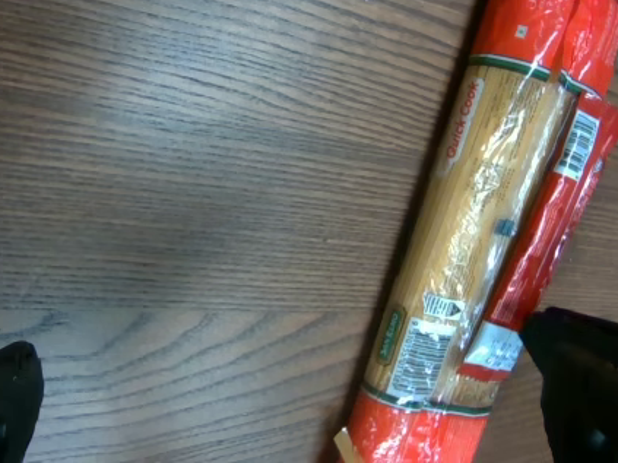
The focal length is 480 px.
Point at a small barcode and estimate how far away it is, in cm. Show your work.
Pixel: (580, 142)
Opposite edges: (567, 175), (590, 115)
Size in pixels = √((590 − 567)² + (175 − 115)²) = 64 px
Real size ≈ 3.2 cm
Depth = focal length × real size / size in pixels = 480 × 3.2 / 64 = 24.0 cm
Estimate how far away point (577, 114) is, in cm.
23.2
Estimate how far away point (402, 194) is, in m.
0.252
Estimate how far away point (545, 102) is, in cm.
22.8
